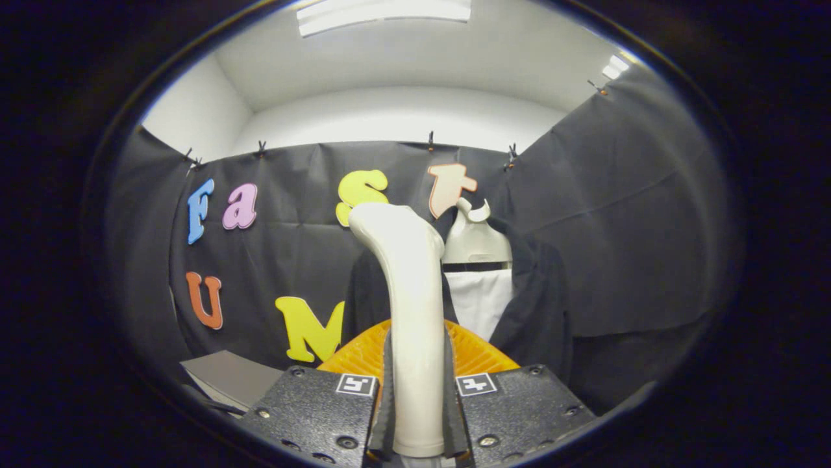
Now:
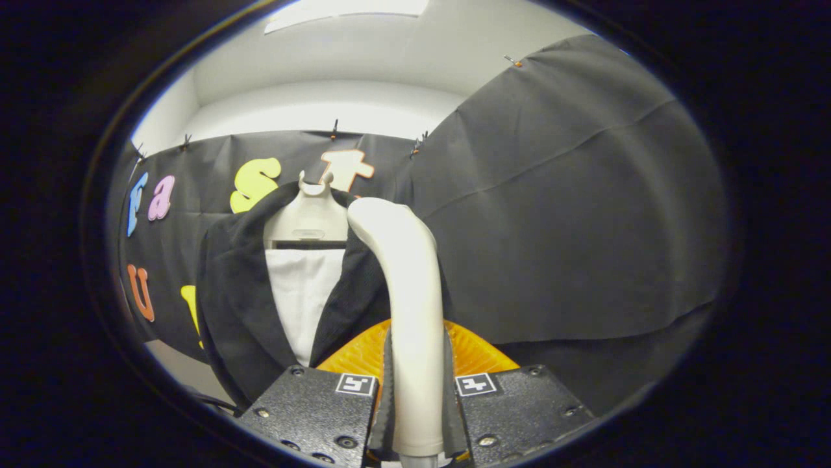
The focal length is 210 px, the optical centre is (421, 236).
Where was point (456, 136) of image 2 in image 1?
[556, 157]
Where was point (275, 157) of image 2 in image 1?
[379, 169]
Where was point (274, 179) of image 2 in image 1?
[382, 192]
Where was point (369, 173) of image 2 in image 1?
[473, 187]
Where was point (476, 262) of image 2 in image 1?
[582, 272]
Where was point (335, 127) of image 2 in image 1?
[431, 139]
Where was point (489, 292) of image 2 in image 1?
[591, 297]
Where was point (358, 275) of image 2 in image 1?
[533, 289]
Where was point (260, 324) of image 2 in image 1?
hidden
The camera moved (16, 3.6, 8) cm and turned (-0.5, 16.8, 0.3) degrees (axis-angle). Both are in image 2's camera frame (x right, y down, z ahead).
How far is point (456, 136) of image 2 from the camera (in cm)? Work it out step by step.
Match in image 1: (556, 157)
Lens distortion: too large to triangulate
Depth by eye ≈ 52.5 cm
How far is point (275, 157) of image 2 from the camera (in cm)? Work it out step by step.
Match in image 1: (379, 169)
Lens distortion: too large to triangulate
Depth by eye ≈ 54.2 cm
